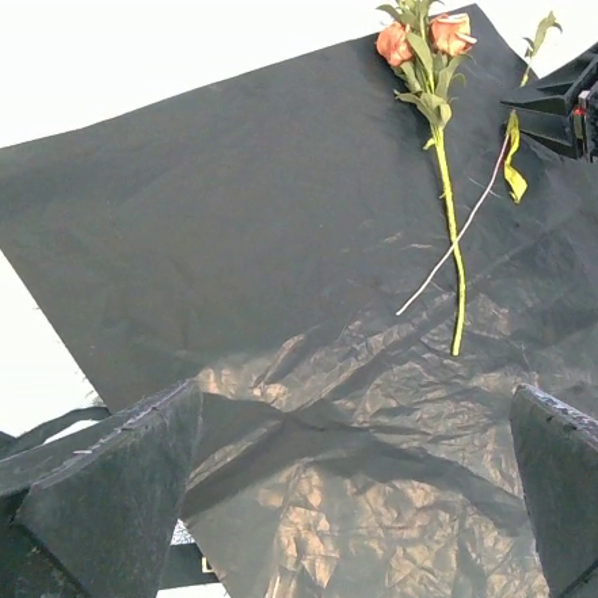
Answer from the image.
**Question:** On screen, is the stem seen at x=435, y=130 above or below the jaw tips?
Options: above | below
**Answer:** above

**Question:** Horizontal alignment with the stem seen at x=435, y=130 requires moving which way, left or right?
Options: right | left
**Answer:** right

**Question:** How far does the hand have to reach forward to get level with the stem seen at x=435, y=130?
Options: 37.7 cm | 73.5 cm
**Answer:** 37.7 cm

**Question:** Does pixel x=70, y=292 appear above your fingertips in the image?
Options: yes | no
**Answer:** yes

